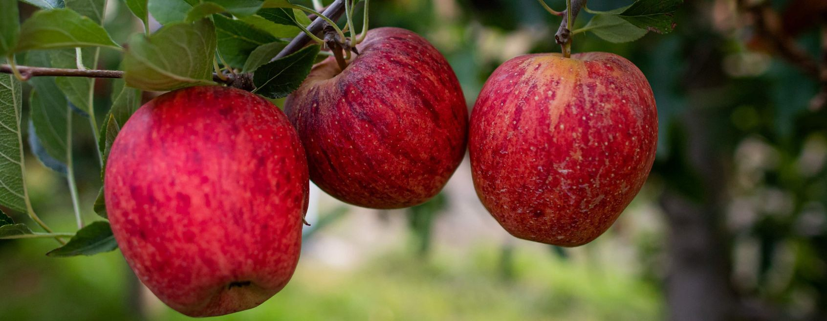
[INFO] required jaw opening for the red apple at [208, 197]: 0.08 meters
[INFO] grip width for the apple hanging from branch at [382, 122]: 0.07 meters
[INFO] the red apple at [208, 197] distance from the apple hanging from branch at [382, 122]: 0.07 meters
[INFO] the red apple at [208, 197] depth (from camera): 0.26 meters
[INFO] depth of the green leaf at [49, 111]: 0.37 meters
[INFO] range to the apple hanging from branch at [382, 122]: 0.30 meters
